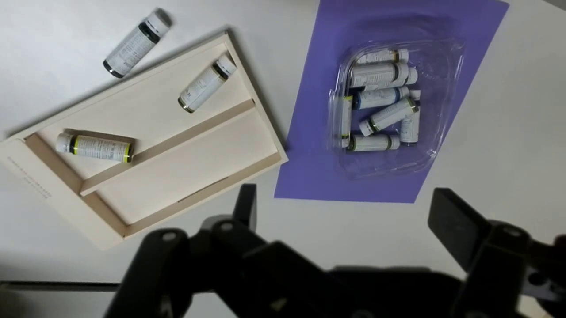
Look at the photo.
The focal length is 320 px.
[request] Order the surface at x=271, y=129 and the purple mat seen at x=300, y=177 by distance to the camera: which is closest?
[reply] the surface at x=271, y=129
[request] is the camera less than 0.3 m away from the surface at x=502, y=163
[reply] no
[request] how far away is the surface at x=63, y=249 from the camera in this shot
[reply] 0.459 m
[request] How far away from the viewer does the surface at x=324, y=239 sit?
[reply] 0.574 m
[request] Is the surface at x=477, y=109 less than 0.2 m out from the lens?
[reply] no
